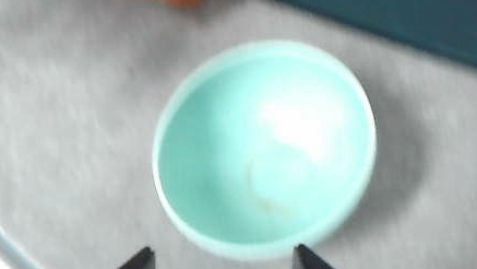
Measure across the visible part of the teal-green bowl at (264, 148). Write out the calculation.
Physical span ≈ 12.4 cm
Opposite edges: (264, 42), (264, 257)
Apparent span = 257 - 42 = 215 px
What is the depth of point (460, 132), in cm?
27.6
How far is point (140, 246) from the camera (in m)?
0.319
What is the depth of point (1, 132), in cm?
40.1
